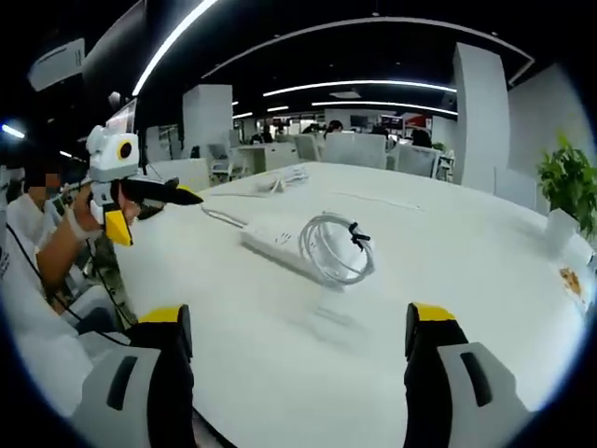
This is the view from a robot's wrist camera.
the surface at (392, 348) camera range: 14.5 cm.
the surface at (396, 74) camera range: 303.8 cm.
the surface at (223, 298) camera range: 21.8 cm.
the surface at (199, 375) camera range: 12.0 cm.
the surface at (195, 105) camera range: 360.8 cm.
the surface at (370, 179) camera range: 77.0 cm.
